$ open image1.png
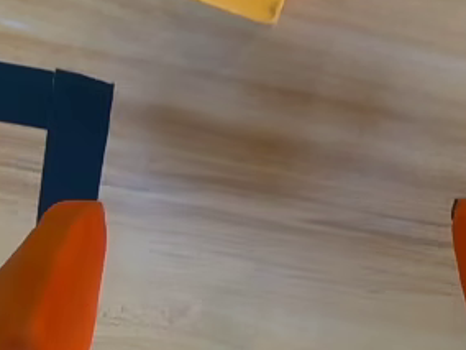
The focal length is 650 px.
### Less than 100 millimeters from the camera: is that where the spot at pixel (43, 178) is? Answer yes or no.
no

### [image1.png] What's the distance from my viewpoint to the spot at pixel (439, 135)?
around 218 millimeters

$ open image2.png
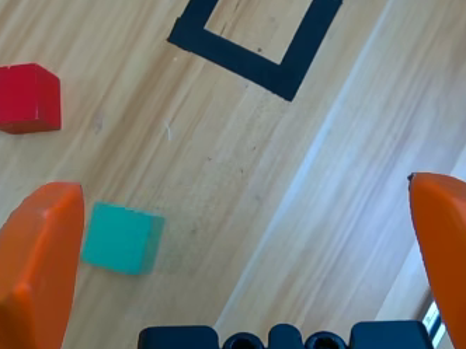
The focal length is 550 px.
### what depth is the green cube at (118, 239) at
around 354 millimeters

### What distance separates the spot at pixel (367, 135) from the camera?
around 386 millimeters

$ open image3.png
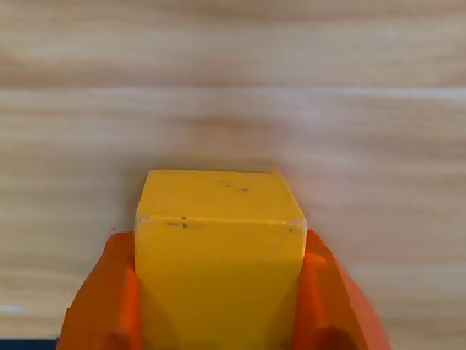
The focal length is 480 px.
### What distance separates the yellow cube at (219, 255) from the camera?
around 114 millimeters

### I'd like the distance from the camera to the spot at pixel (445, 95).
around 144 millimeters

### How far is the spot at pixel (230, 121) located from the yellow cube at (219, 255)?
around 46 millimeters

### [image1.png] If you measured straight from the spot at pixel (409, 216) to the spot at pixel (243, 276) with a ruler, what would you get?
around 63 millimeters

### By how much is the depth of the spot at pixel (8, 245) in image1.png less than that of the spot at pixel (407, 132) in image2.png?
155 millimeters

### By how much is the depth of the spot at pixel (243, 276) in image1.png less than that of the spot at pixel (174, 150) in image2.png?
167 millimeters

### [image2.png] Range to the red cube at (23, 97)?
around 370 millimeters

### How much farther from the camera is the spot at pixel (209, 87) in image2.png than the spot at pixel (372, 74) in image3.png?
259 millimeters

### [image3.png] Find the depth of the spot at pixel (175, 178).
around 137 millimeters

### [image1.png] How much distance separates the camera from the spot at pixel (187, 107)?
around 217 millimeters

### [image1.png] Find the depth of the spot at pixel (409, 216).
around 225 millimeters

